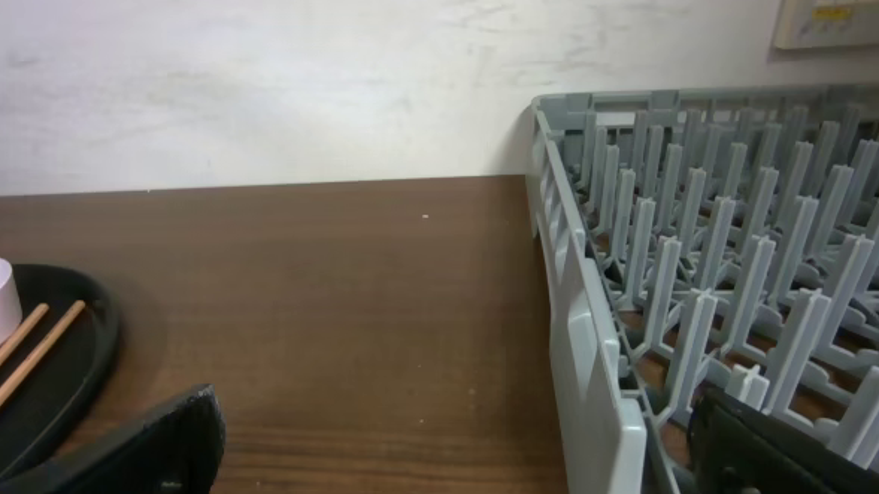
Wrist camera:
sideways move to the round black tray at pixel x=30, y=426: Left 26.9 cm
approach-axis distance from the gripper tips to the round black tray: 15.4 cm
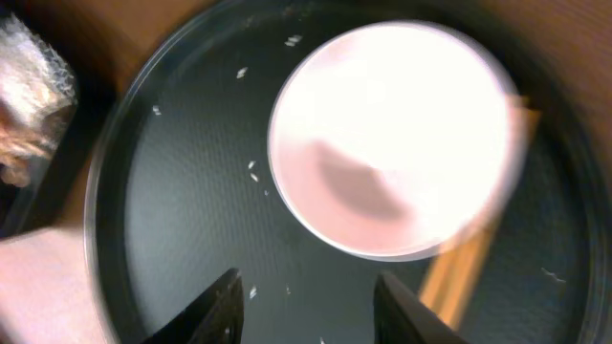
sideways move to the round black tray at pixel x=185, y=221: Left 9.7 cm
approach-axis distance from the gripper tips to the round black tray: 14.1 cm
